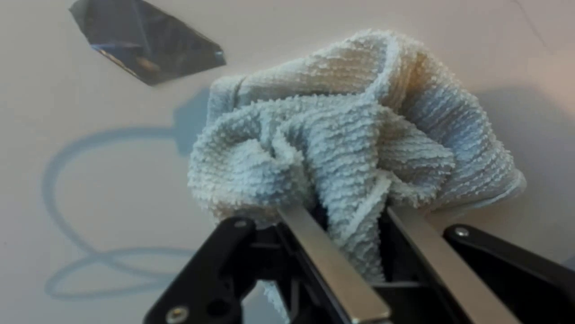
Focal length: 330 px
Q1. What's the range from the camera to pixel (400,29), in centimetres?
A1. 15.8

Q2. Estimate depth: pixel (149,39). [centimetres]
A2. 15.5

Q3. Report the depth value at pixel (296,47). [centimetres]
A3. 15.8

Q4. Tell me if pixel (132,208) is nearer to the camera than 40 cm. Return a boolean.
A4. true

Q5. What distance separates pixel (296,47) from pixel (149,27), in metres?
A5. 0.069

